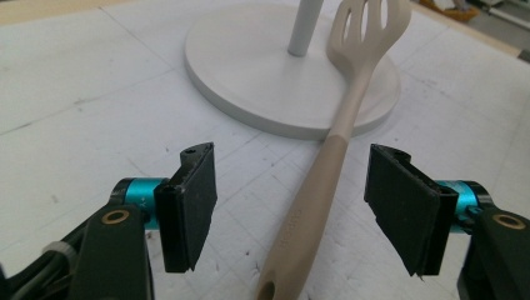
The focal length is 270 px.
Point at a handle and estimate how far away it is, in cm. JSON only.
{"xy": [295, 246], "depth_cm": 12.8}
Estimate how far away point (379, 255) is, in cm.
15.8
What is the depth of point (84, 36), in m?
0.245
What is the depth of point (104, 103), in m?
0.198
